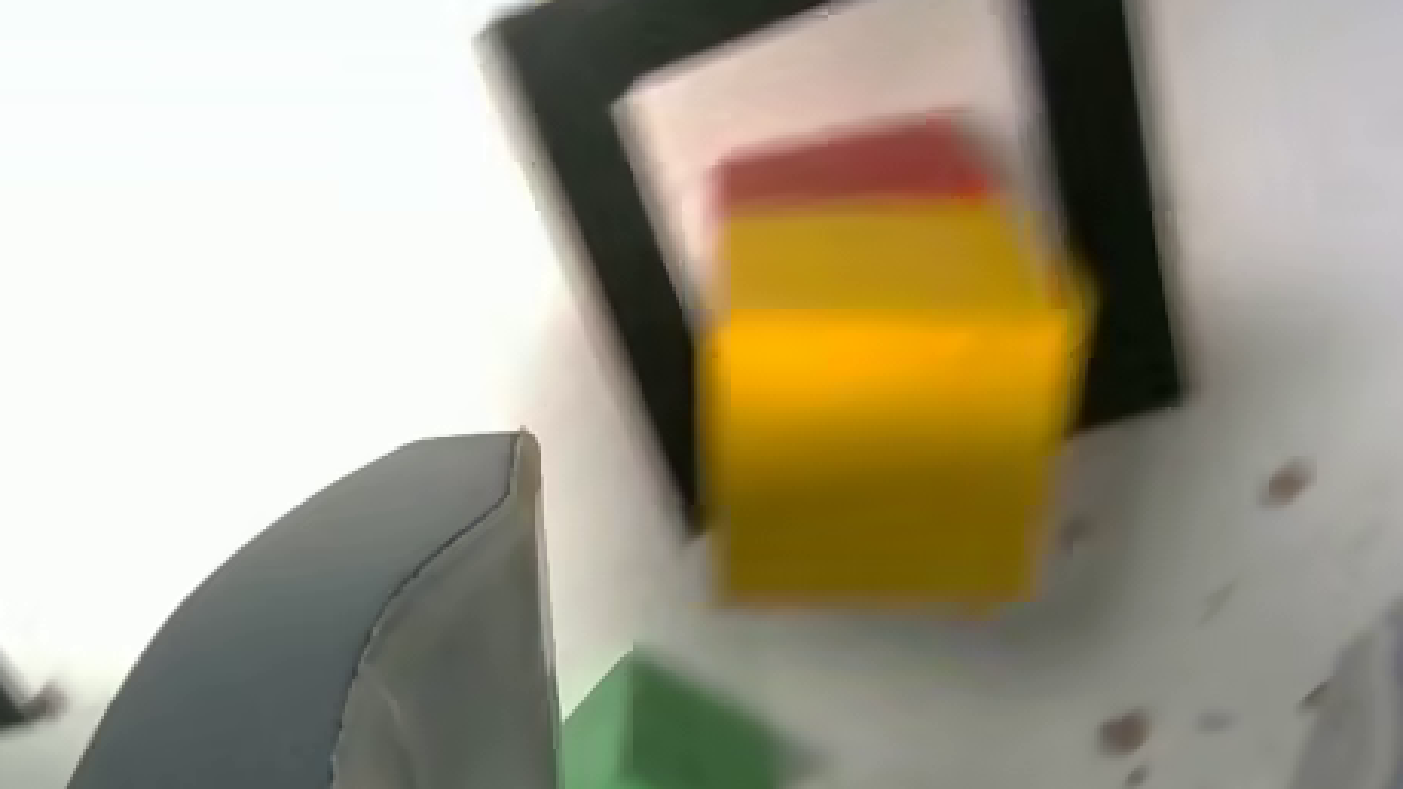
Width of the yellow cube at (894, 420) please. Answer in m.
Approximately 0.042 metres.

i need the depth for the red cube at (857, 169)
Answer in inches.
Somewhere near 7.2 inches.

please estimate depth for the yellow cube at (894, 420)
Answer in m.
Its depth is about 0.139 metres.

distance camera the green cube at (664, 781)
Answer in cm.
It's 23.7 centimetres away.

